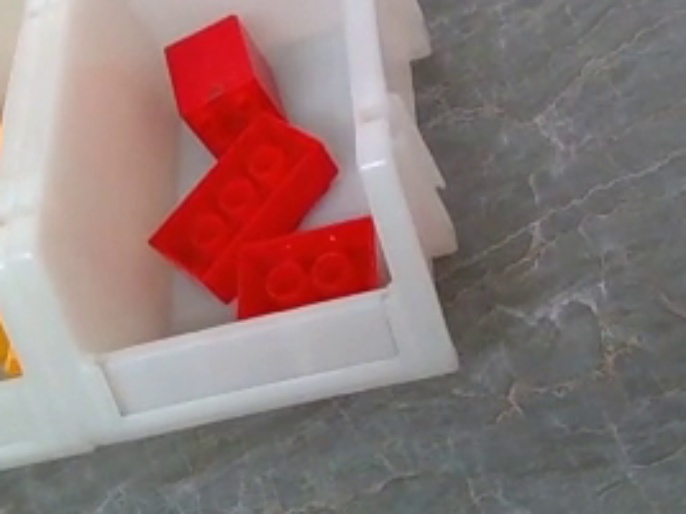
depth excess of point [282, 106] over point [157, 505]: 5 centimeters.
depth excess of point [497, 80] over point [620, 453]: 8 centimeters.
point [298, 144] depth: 36 centimeters.
point [190, 103] depth estimate: 37 centimeters.
